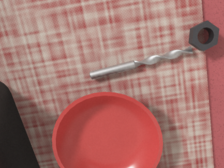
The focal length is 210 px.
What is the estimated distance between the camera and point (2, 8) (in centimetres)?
17.1

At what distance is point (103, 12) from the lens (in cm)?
16.5

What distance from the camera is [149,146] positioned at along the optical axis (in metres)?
0.173

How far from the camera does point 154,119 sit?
159mm

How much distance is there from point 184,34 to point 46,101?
0.128m

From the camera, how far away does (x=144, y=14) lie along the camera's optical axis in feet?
0.532

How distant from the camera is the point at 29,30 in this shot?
172 millimetres

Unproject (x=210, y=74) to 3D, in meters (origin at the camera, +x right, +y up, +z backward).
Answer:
(0.083, 0.008, -0.169)

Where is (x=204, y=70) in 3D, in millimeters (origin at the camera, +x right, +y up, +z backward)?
(76, 12, -166)

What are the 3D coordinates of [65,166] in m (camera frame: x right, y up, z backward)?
(-0.039, -0.070, -0.175)

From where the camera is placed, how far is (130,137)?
179mm

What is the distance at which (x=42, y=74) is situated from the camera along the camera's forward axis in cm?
17.8

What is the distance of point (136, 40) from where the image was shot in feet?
0.546
